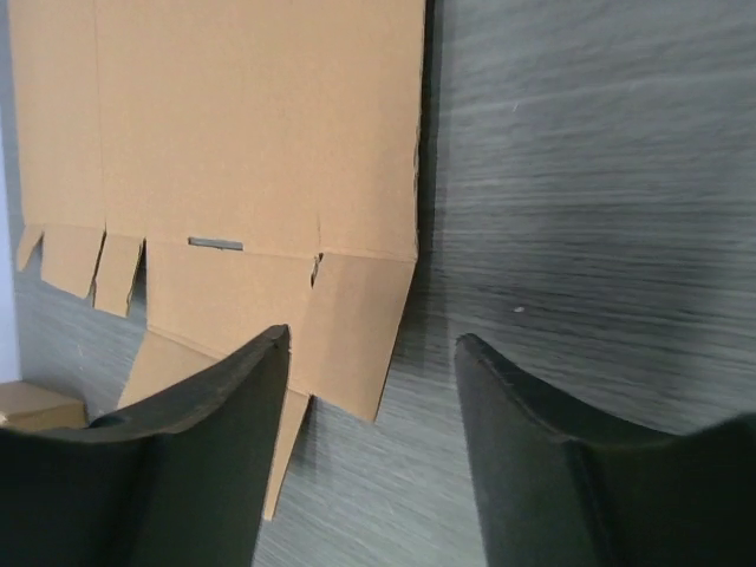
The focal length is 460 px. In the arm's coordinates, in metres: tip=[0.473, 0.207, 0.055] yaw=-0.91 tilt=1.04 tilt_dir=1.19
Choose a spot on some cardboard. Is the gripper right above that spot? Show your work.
Cardboard: pixel (248, 135)
Spot straight below the gripper: (430, 328)
Gap right in the picture ≈ -0.110 m
Gap up in the picture ≈ 0.090 m
Picture right, in the arm's axes = (cos(yaw), sin(yaw)) = (cos(-0.91), sin(-0.91)) = (0.614, -0.790)
Picture up, in the arm's axes = (-sin(yaw), cos(yaw)) = (0.790, 0.614)
Move = gap right · picture right + gap up · picture up = -0.110 · (0.614, -0.790) + 0.090 · (0.790, 0.614) = (0.004, 0.142) m
Goal = tip + move = (0.473, 0.207) + (0.004, 0.142) = (0.477, 0.349) m
Length of the move = √(0.004² + 0.142²) = 0.142 m
Lined up (within 0.02 m)? 0.142 ≥ 0.02, so no
